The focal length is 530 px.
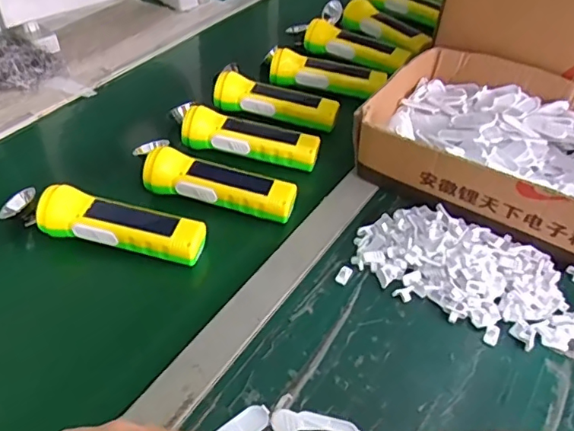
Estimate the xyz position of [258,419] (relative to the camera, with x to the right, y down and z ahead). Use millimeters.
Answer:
(-22, 154, 404)

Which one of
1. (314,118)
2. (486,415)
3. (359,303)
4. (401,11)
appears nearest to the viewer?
(486,415)

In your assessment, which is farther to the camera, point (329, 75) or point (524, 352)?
point (329, 75)

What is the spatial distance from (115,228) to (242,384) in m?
0.199

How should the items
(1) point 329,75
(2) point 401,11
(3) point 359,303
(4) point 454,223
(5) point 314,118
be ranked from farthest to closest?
(2) point 401,11, (1) point 329,75, (5) point 314,118, (4) point 454,223, (3) point 359,303

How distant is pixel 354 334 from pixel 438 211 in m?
0.182

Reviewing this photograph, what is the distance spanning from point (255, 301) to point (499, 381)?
21.3cm

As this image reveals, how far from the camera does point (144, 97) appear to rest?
103.6cm

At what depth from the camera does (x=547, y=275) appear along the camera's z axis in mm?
535

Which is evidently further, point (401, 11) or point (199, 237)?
point (401, 11)

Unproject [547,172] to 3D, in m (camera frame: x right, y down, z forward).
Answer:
(0.282, -0.047, 0.603)

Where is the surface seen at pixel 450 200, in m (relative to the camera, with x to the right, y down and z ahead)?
(0.171, -0.016, 0.575)

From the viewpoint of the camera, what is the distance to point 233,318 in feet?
1.536

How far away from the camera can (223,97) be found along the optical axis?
2.323 ft

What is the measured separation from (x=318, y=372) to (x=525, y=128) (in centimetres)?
40.8

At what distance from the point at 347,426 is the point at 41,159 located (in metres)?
0.795

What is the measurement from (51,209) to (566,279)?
0.508 meters

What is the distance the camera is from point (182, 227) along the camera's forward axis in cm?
51.5

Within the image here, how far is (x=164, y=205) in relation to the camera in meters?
0.589

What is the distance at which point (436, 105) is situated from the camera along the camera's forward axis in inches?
26.72

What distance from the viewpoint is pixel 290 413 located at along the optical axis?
0.405m

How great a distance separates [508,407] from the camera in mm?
438
